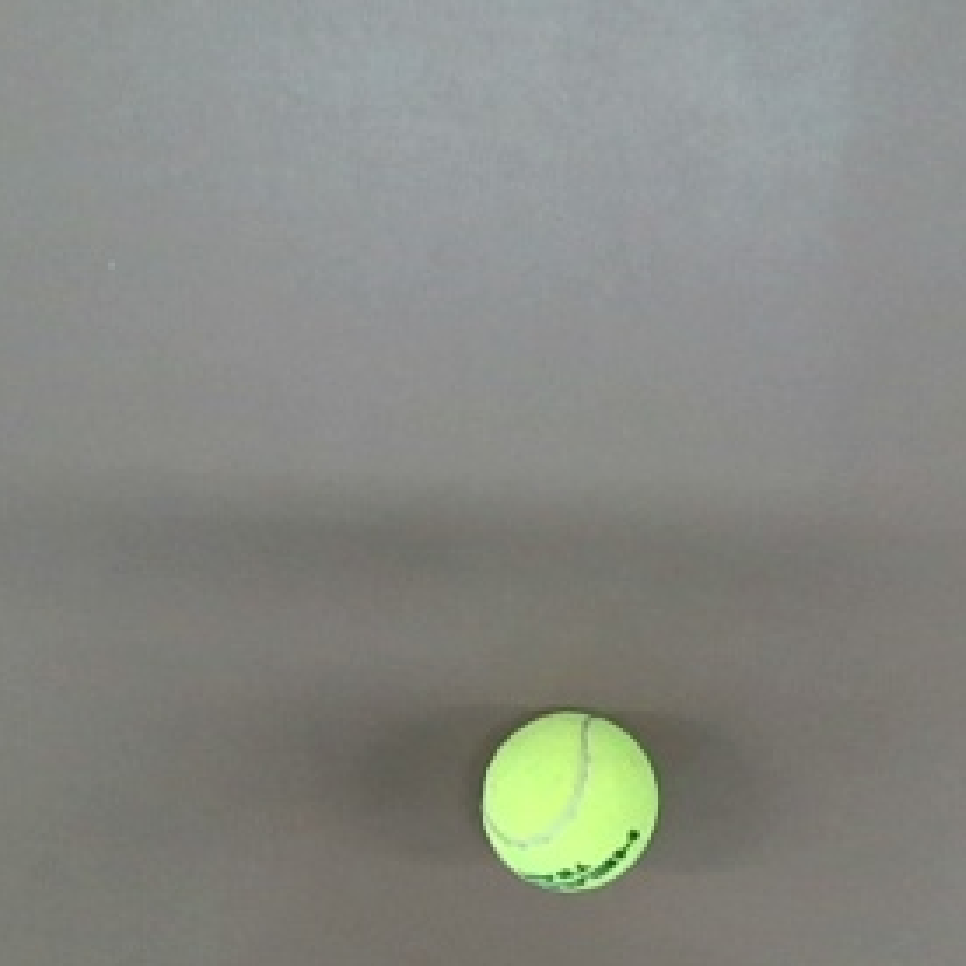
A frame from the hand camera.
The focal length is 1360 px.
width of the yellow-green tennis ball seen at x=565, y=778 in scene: 6.7cm.
